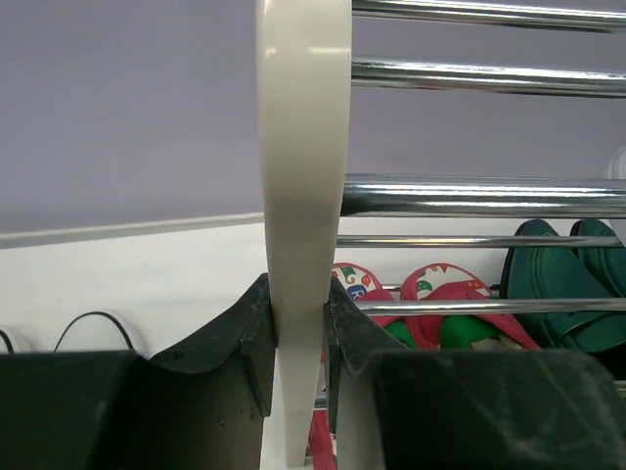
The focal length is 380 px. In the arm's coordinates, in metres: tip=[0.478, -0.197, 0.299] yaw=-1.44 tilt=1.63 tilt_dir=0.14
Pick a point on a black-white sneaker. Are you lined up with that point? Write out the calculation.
Black-white sneaker: pixel (94, 330)
Going straight down, the gripper lands at: (281, 459)
Offset right in the image ≈ -0.196 m
Offset up in the image ≈ 0.102 m
Image right, in the arm's axes = (cos(yaw), sin(yaw)) = (cos(-1.44), sin(-1.44)) = (0.130, -0.991)
Image up, in the arm's axes = (-sin(yaw), cos(yaw)) = (0.991, 0.130)
Move = offset right × image right + offset up × image up = -0.196 × (0.130, -0.991) + 0.102 × (0.991, 0.130) = (0.076, 0.207) m
New position = tip + move = (0.478, -0.197) + (0.076, 0.207) = (0.554, 0.010) m
Distance to move = √(0.076² + 0.207²) = 0.221 m
Lined up (within 0.02 m)? 0.221 ≥ 0.02, so no
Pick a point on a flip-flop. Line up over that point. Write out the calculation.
Flip-flop: pixel (535, 273)
Going straight down, the gripper lands at: (281, 459)
Offset right in the image ≈ 0.252 m
Offset up in the image ≈ 0.154 m
Image right, in the arm's axes = (cos(yaw), sin(yaw)) = (cos(-1.44), sin(-1.44)) = (0.130, -0.991)
Image up, in the arm's axes = (-sin(yaw), cos(yaw)) = (0.991, 0.130)
Move = offset right × image right + offset up × image up = 0.252 × (0.130, -0.991) + 0.154 × (0.991, 0.130) = (0.185, -0.230) m
New position = tip + move = (0.478, -0.197) + (0.185, -0.230) = (0.663, -0.427) m
Distance to move = √(0.185² + (-0.230)²) = 0.295 m
Lined up already (within 0.02 m)? 0.295 ≥ 0.02, so no
